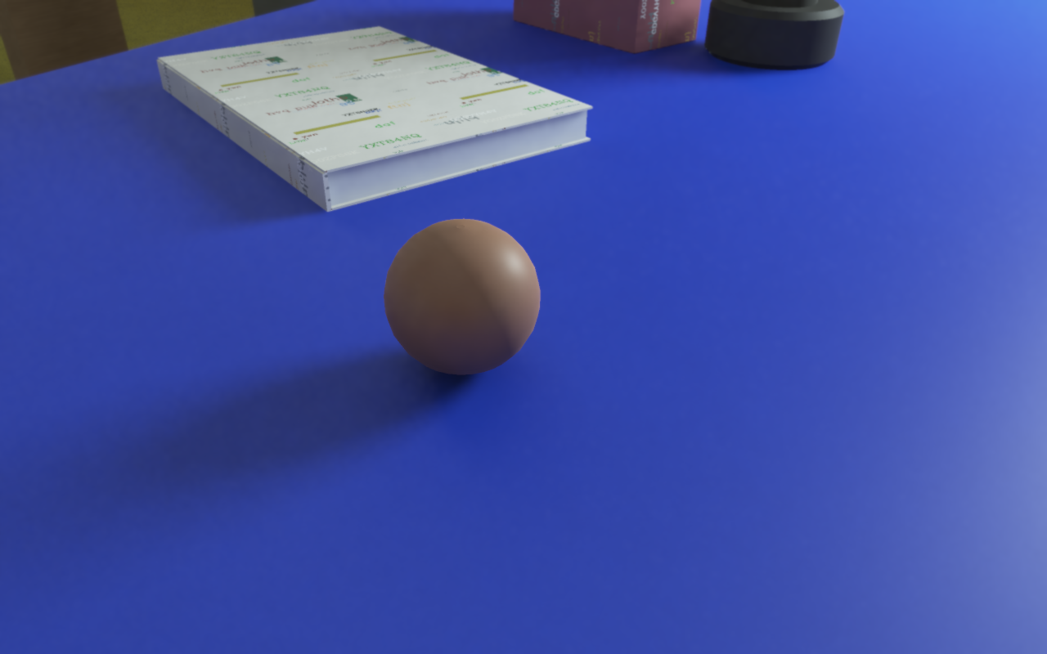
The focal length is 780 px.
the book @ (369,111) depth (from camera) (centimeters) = 36.4
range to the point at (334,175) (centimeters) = 30.8
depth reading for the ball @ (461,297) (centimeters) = 19.5
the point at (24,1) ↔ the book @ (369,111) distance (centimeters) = 277.6
